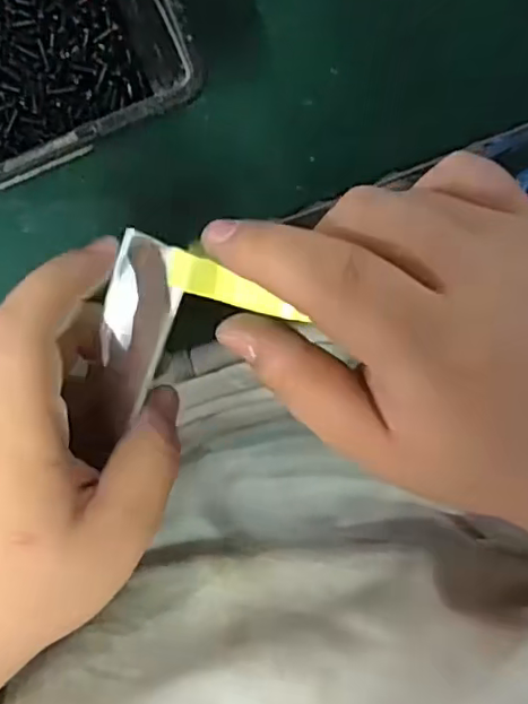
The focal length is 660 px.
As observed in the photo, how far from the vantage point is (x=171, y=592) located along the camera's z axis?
0.26 meters

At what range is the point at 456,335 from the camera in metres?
0.17

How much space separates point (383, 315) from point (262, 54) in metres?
0.15

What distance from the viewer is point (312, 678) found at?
220 millimetres

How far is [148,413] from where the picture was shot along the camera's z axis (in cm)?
22.3

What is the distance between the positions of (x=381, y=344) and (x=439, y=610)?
11.2 centimetres

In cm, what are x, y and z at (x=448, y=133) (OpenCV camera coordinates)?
(7.0, -8.6, 28.9)

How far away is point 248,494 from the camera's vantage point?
296 mm

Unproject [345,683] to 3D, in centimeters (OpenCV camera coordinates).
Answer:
(2.5, 10.9, 21.7)

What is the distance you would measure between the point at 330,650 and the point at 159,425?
3.80 inches

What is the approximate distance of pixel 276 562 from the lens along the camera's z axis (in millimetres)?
262

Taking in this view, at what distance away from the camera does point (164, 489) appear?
21.7 cm

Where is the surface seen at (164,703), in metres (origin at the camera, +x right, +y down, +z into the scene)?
(-0.035, 0.121, 0.216)

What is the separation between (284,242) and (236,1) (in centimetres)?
14.7

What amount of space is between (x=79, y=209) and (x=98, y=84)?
4.8 centimetres

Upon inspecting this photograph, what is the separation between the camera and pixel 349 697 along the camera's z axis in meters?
0.21

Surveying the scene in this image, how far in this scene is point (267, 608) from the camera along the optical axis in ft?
0.81
